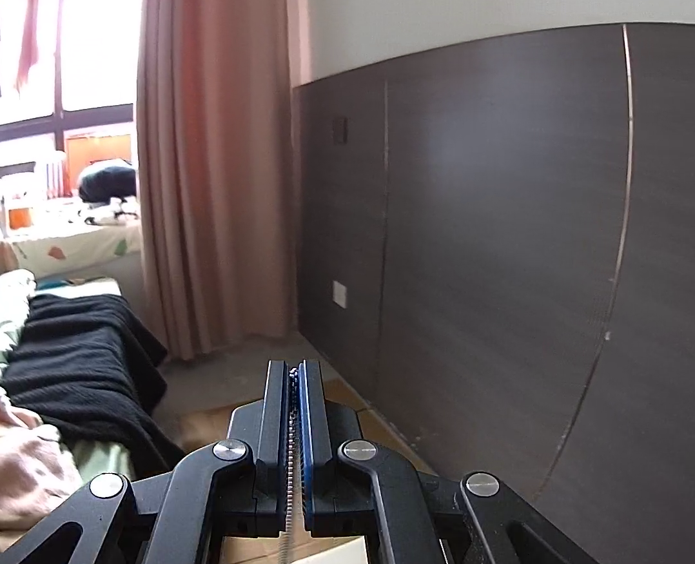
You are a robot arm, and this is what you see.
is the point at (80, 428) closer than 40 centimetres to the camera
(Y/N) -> N
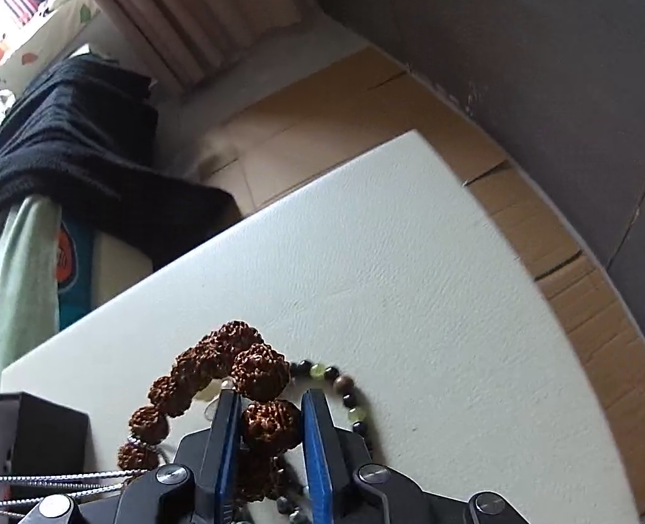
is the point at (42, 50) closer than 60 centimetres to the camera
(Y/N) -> N
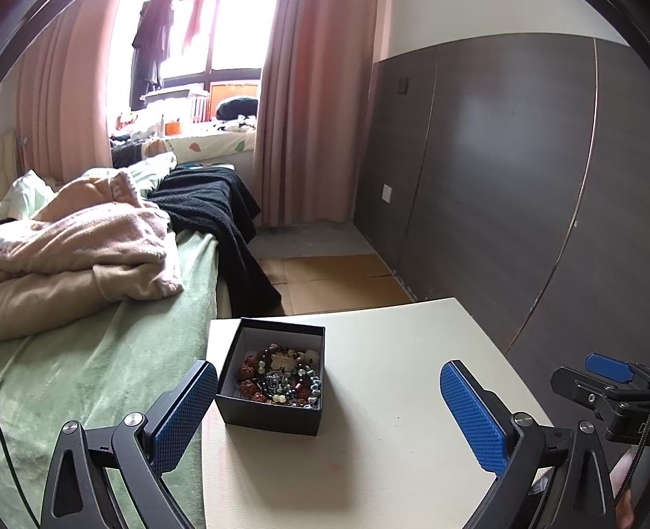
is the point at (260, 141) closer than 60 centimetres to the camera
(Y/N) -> N
